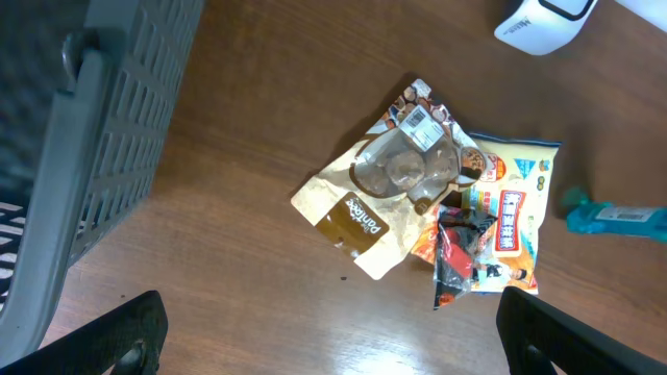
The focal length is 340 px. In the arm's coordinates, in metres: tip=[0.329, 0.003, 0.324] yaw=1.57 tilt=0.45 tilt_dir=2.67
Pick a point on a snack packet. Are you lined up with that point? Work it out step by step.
Snack packet: at (367, 201)
Where the gripper would land: (276, 198)
Offset right in the picture ≈ 0.108 m
Offset up in the picture ≈ -0.002 m
Picture right, in the arm's axes = (cos(yaw), sin(yaw)) = (cos(1.57), sin(1.57)) = (0.001, 1.000)
Picture up, in the arm's axes = (-sin(yaw), cos(yaw)) = (-1.000, 0.001)
Move = offset right × picture right + offset up × picture up = 0.108 × (0.001, 1.000) + (-0.002) × (-1.000, 0.001) = (0.002, 0.108) m
Target = tip + move = (0.329, 0.003) + (0.002, 0.108) = (0.331, 0.111) m
Length of the move = √(0.002² + 0.108²) = 0.108 m
Lined up (within 0.02 m)? 0.108 ≥ 0.02, so no
